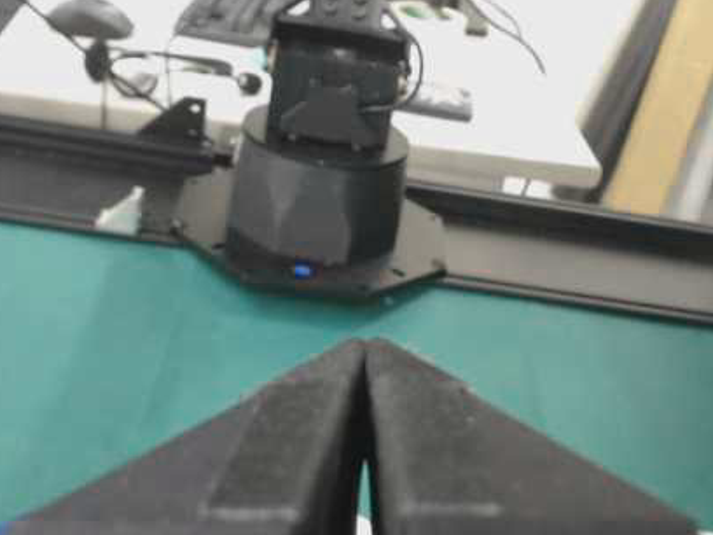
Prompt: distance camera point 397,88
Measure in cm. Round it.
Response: The scene depth at point 397,88 is 78 centimetres.

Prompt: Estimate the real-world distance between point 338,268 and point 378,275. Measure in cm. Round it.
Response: The vector from point 338,268 to point 378,275 has a length of 3 centimetres.

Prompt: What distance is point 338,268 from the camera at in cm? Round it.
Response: The distance between the camera and point 338,268 comes out to 79 centimetres.

